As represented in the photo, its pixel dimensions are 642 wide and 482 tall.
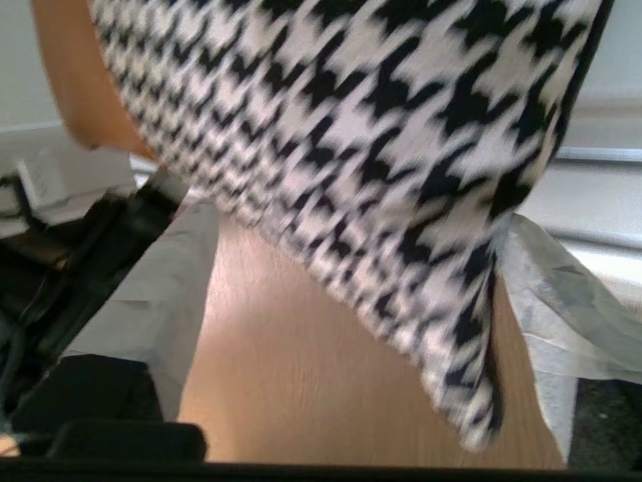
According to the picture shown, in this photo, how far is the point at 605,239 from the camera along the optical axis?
20.5 centimetres

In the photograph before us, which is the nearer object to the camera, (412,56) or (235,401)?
(412,56)

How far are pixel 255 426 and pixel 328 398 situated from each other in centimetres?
22.0

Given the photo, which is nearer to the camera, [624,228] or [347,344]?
[624,228]

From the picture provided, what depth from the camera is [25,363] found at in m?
0.316

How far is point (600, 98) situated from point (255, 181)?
15.2 cm

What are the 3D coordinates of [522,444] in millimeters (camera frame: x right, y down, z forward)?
(165, 166, 350)

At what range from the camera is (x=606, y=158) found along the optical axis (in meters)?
0.192

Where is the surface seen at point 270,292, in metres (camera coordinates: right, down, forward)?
(-0.062, 0.063, 0.533)

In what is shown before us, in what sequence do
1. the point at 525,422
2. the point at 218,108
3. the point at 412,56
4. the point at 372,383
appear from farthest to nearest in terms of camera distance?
the point at 372,383
the point at 525,422
the point at 218,108
the point at 412,56

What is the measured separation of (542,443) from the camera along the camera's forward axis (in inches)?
13.30

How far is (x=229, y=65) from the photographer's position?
150 millimetres

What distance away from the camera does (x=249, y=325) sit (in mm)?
592

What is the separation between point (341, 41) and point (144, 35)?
4.06 inches

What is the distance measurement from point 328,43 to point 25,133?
1.573 ft

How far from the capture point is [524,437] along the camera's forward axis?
0.348m

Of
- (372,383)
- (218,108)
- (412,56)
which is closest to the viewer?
(412,56)

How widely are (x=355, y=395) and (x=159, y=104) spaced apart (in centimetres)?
38.8

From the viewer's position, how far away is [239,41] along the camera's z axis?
0.470 feet

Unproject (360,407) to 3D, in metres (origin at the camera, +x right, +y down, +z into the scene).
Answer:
(0.045, 0.187, 0.484)

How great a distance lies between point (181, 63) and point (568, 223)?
19.3 cm

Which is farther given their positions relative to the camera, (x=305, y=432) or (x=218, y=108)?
(x=305, y=432)

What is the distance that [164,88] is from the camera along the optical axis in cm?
18.4
